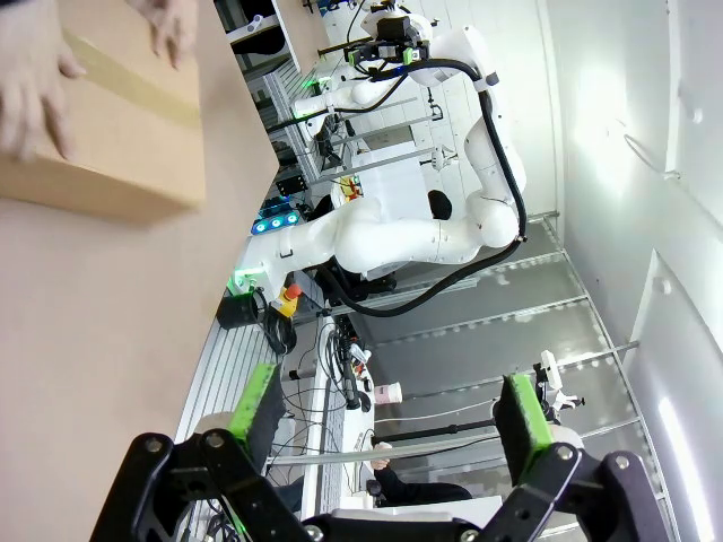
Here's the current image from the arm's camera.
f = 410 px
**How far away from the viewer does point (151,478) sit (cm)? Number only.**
7.9

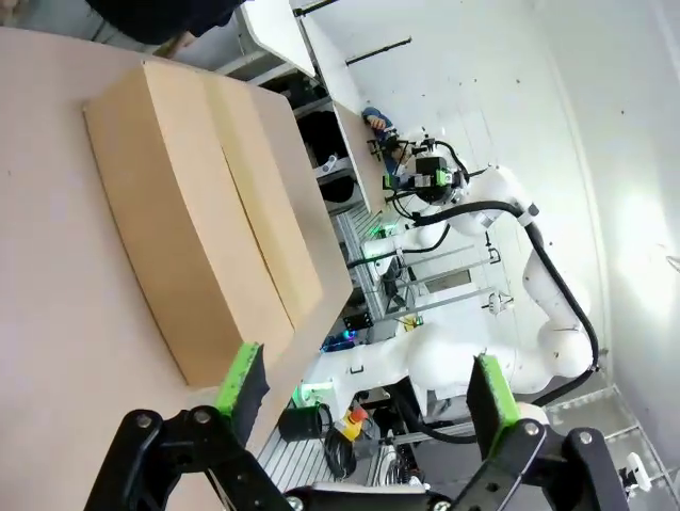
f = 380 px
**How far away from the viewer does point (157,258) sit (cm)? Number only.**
40.4

